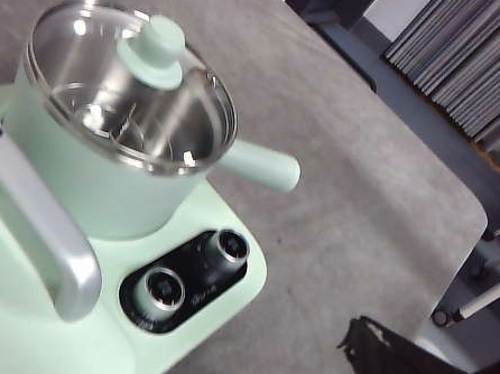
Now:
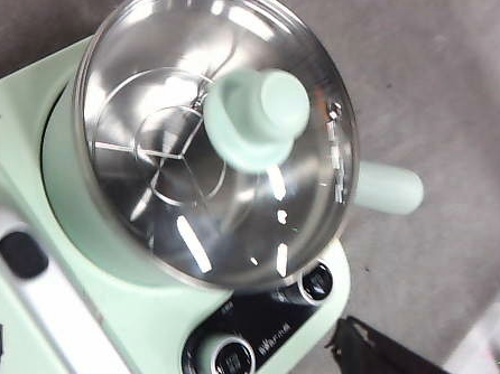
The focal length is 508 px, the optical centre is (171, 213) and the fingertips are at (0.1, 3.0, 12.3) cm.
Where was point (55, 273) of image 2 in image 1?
[8, 140]
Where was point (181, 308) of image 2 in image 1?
[119, 256]
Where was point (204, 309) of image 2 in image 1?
[138, 260]
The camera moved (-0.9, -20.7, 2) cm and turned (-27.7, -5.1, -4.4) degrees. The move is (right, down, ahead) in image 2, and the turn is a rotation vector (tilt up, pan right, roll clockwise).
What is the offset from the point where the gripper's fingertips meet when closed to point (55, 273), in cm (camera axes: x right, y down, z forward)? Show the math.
Same point in image 1: (8, 140)
Lens distortion: small
Corrected for the turn = (8, 140) rotated by (27.7, 5.1, 4.4) degrees = (45, -162)
Shift in y = -162 - 273 = -435 px
Pixels from centre = -162 - 213 = -375 px
Depth = (focal length · move down - pixels from centre · move ahead) / shift = (508 · (-20.7) - (-375) · 2) / (-435) = (-10515.6 - (-750)) / (-435) = -9765.6 / (-435) = 22.4 cm
Right of the camera = (x - centre x) · depth / focal length = (55 - 171) · 22.4 / 508 = -5.1 cm
Down from the camera = (y - centre y) · depth / focal length = (273 - 213) · 22.4 / 508 = 2.6 cm
Offset = (right, down, depth) - fingertips = (-5.1, 2.6, 22.4) - (0.1, 3.0, 12.3) = (-5.2, -0.4, 10.1) cm
Is that point where the fingertips would close? no
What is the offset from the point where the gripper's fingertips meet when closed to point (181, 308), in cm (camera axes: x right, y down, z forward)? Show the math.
Same point in image 1: (119, 256)
Lens distortion: small
Corrected for the turn = (119, 256) rotated by (27.7, 5.1, 4.4) degrees = (170, -3)
Shift in y = -3 - 308 = -311 px
Pixels from centre = -3 - 213 = -216 px
Depth = (focal length · move down - pixels from centre · move ahead) / shift = (508 · (-20.7) - (-216) · 2) / (-311) = (-10515.6 - (-432)) / (-311) = -10083.6 / (-311) = 32.4 cm
Right of the camera = (x - centre x) · depth / focal length = (181 - 171) · 32.4 / 508 = 0.6 cm
Down from the camera = (y - centre y) · depth / focal length = (308 - 213) · 32.4 / 508 = 6.1 cm
Offset = (right, down, depth) - fingertips = (0.6, 6.1, 32.4) - (0.1, 3.0, 12.3) = (0.5, 3.1, 20.1) cm
Is that point where the fingertips would close? no
